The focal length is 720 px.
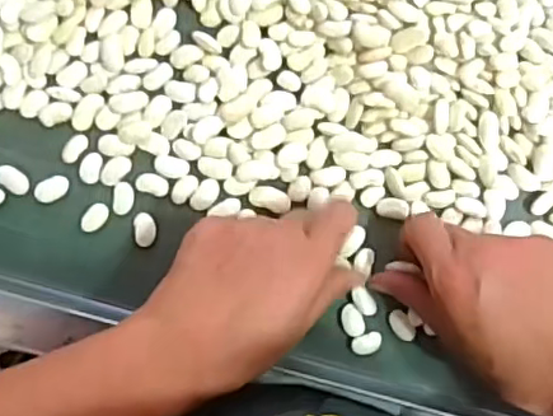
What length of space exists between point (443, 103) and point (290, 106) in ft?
0.32

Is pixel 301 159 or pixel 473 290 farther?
pixel 301 159

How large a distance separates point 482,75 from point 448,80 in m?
0.02

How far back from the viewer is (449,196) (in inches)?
17.96

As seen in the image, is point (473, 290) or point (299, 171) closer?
point (473, 290)

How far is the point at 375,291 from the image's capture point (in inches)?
18.06

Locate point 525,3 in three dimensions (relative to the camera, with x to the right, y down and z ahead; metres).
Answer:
(0.162, -0.133, 0.456)

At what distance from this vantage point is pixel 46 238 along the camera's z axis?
0.45 m

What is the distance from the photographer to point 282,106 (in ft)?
1.48

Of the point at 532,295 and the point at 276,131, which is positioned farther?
the point at 276,131

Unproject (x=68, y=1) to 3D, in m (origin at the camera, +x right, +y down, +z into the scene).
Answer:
(-0.130, -0.129, 0.448)

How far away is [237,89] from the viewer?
44.9 centimetres

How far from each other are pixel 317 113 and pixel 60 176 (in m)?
0.17

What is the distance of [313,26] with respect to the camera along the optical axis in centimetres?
45.0

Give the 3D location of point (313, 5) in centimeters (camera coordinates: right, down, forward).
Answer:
(2.3, -12.8, 44.8)

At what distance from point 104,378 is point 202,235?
0.09 m

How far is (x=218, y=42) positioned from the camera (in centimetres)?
45.4

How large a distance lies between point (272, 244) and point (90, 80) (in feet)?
0.54

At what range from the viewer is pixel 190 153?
0.45 m

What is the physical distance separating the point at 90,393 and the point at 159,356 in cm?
3.6

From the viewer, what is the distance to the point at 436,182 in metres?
0.45
